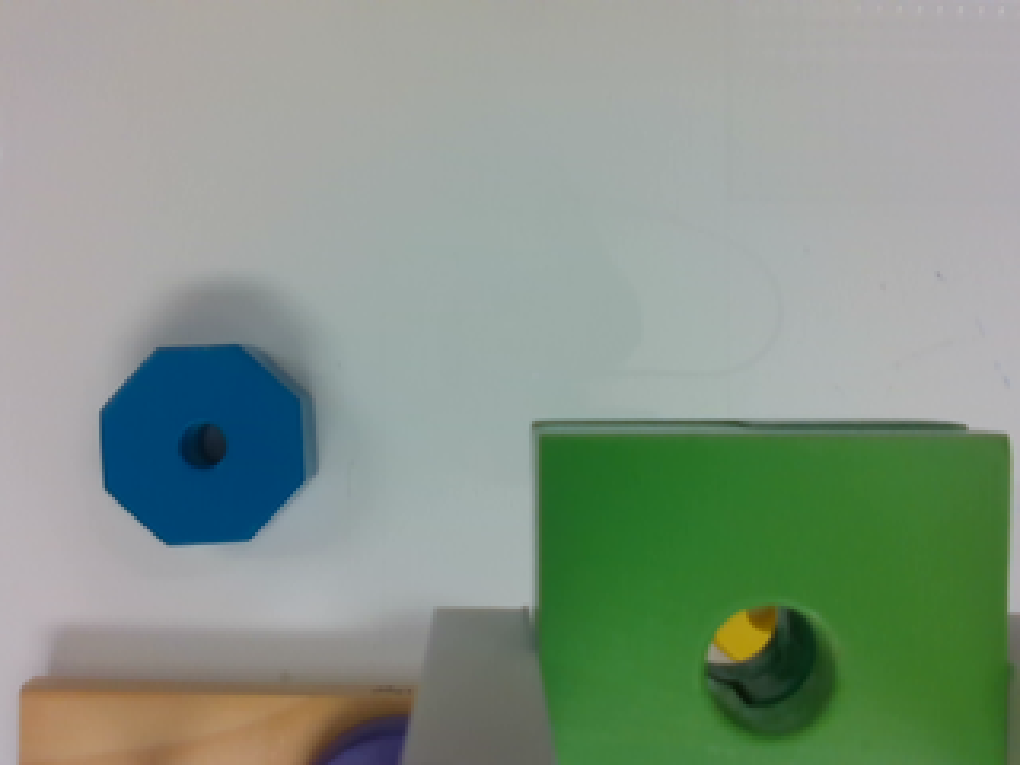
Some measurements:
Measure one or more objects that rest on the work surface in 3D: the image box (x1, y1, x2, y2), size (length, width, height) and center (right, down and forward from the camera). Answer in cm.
1. blue octagonal block: [102, 344, 316, 545], [7.1, 6.9, 2.8], [-10.8, 2.0, 36.2] cm

